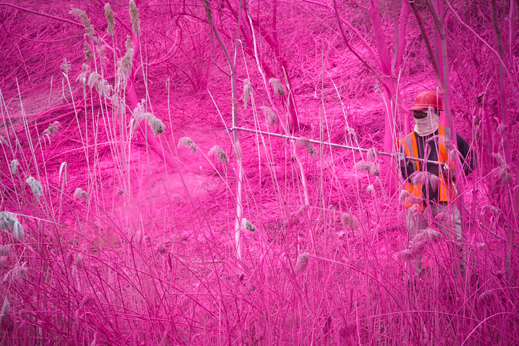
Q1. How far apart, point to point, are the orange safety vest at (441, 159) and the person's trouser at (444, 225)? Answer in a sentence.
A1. The distance from the orange safety vest at (441, 159) to the person's trouser at (444, 225) is 0.81m.

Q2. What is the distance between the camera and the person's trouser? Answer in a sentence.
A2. Along the camera's viewing axis, the person's trouser is 3.70m out.

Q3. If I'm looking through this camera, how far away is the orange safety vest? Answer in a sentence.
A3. The orange safety vest appears at a camera distance of 4.29m.

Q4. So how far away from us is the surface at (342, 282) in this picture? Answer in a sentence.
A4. The distance from the camera to the surface at (342, 282) is 3.81m.

